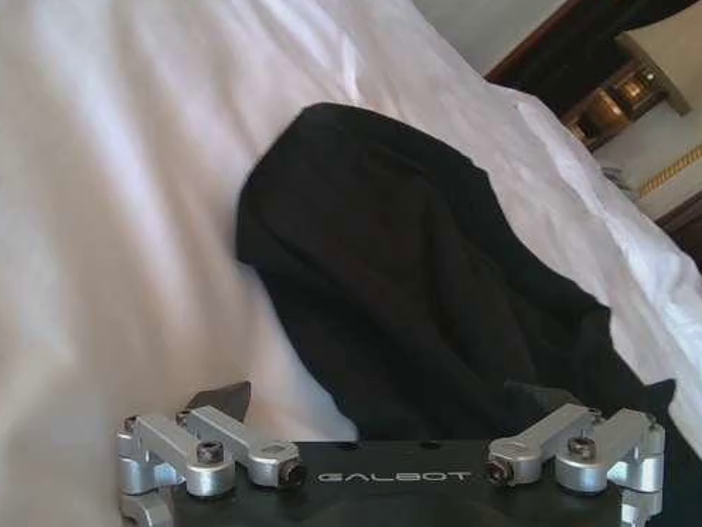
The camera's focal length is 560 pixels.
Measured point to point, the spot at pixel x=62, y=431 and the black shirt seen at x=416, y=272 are 197 millimeters apart.
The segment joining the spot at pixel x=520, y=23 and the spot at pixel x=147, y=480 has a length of 3775 millimeters.
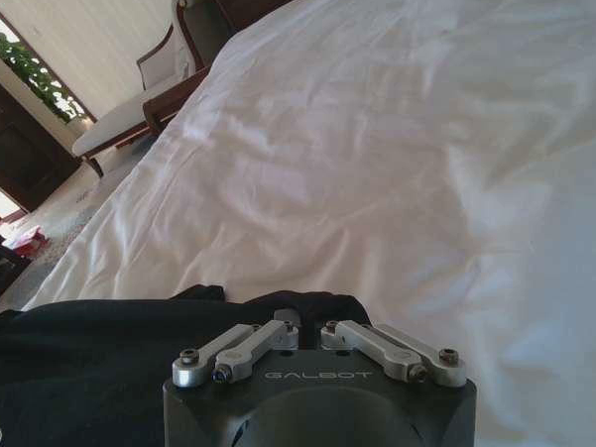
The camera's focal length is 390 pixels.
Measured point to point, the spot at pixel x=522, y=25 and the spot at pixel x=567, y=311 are 381 millimeters apart.
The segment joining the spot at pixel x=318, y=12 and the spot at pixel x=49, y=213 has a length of 3837 millimeters.
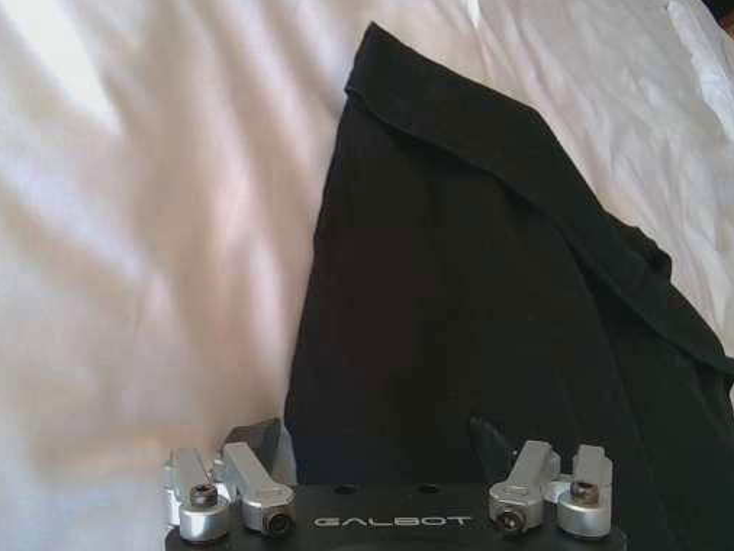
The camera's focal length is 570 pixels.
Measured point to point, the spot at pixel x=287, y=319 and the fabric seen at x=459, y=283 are 109 millimeters apart.
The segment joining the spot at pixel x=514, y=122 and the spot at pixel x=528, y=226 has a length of 66 millimeters.
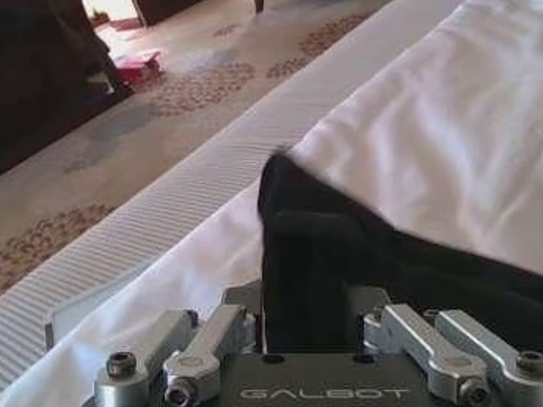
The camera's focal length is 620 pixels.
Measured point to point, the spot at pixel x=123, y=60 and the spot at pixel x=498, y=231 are 3521 millimeters apart.
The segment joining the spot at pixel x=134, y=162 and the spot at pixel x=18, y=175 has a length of 708 millimeters.
